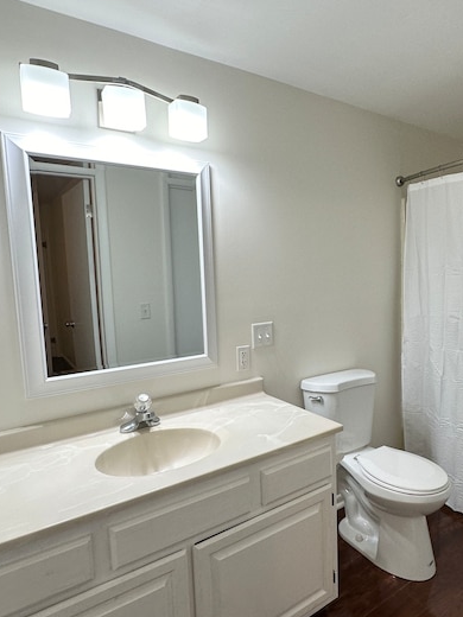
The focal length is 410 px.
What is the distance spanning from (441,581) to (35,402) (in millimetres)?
1809

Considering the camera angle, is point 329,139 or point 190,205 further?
point 329,139

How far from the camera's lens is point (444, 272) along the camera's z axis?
2.12 m

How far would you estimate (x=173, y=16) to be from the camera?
147cm

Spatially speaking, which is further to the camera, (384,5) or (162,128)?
(162,128)

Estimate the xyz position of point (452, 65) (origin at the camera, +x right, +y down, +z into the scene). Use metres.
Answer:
(0.97, -1.06, 1.71)

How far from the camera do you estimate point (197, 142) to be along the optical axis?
1.73 m

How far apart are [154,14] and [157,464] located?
1586 mm

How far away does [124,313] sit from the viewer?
1650 millimetres

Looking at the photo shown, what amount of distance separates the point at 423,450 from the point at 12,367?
7.06 ft

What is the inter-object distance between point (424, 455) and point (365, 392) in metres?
0.65

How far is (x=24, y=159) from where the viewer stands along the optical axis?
1431 mm

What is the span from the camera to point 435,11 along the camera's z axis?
4.47ft

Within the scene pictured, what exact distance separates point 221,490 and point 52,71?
1400 millimetres

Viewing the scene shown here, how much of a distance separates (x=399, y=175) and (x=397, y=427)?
61.7 inches

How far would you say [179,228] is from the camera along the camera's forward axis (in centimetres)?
173

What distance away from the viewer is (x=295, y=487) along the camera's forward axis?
1.41 metres

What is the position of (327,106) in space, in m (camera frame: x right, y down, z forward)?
(0.50, -1.03, 2.08)

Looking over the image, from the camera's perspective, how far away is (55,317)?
152 cm

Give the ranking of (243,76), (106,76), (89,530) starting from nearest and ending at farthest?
(89,530) → (106,76) → (243,76)

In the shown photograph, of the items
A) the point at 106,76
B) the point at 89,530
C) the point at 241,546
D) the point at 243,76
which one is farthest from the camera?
the point at 243,76

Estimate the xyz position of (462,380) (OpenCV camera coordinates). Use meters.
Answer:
(1.23, 0.38, 2.05)

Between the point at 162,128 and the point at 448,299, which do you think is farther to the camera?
the point at 448,299
